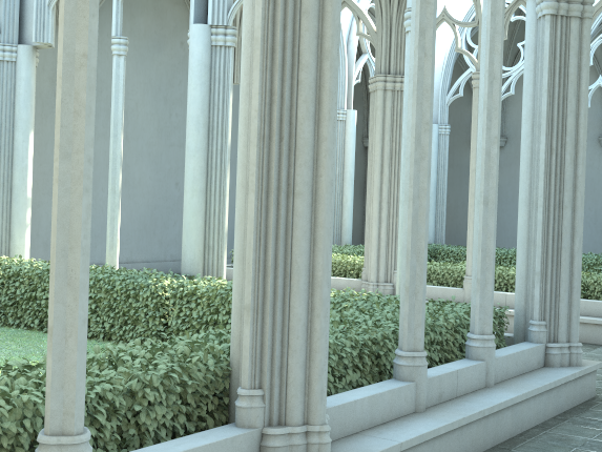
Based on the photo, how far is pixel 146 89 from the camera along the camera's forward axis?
2226 centimetres

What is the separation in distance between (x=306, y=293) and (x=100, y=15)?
17.0 meters

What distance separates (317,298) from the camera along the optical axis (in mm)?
5432

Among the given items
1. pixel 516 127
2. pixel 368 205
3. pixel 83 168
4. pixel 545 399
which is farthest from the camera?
pixel 516 127

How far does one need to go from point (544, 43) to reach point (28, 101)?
26.6 feet

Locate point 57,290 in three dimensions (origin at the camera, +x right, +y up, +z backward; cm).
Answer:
(-108, -29, -418)

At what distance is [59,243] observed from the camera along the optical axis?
418cm

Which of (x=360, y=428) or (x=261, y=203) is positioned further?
(x=360, y=428)

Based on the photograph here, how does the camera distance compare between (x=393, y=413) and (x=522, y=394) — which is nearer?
(x=393, y=413)

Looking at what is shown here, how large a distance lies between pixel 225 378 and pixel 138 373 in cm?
67

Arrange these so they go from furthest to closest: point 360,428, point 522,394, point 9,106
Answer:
point 9,106, point 522,394, point 360,428

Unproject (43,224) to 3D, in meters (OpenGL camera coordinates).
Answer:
(-5.47, 0.04, -19.97)

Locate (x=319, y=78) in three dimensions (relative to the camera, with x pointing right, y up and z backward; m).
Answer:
(0.11, 0.86, -5.42)

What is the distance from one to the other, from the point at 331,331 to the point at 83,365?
3.03 metres

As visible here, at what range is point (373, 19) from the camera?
24.4m

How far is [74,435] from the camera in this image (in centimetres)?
421

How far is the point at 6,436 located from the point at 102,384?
65cm

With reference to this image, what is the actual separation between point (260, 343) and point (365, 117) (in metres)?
25.6

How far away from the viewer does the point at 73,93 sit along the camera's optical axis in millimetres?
4177

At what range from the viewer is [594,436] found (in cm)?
782

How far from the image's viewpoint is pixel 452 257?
917 inches

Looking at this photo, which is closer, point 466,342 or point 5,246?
point 466,342

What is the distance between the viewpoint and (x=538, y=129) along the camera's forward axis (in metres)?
9.21
